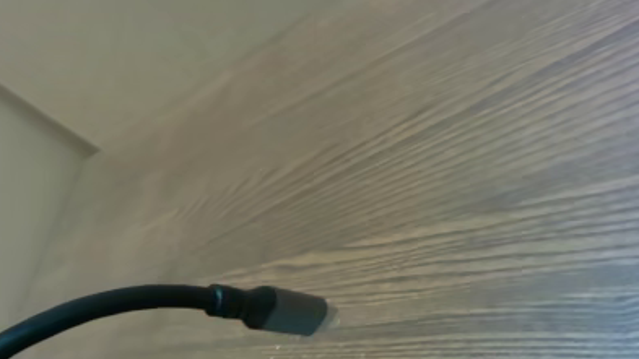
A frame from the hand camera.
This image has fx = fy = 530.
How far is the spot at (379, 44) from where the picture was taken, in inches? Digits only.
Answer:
22.6
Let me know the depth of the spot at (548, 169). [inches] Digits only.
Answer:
14.3
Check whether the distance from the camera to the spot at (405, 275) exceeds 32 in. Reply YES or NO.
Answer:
NO
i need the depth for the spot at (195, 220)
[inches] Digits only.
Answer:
25.3
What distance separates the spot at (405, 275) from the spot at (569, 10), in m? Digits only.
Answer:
0.236
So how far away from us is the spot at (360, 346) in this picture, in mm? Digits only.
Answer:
385
